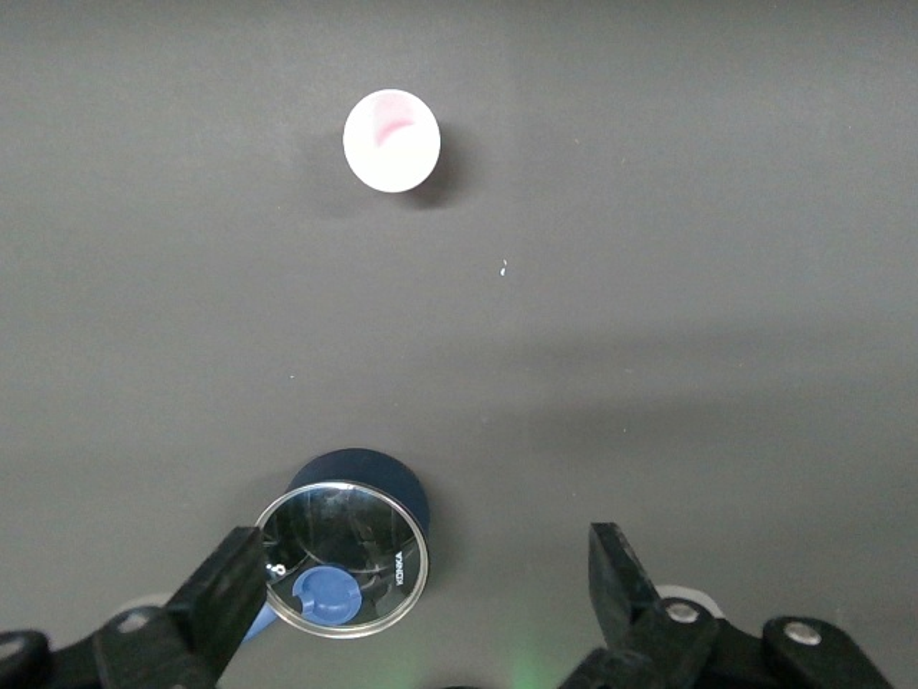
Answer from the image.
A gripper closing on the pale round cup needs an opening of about 0.08 m.
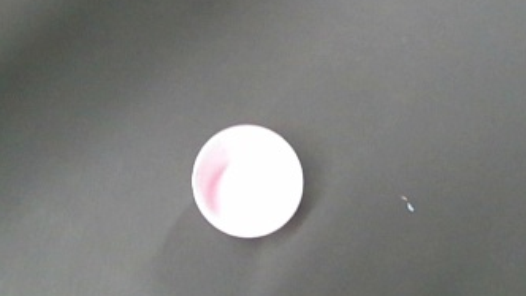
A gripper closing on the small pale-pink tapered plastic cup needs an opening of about 0.08 m.
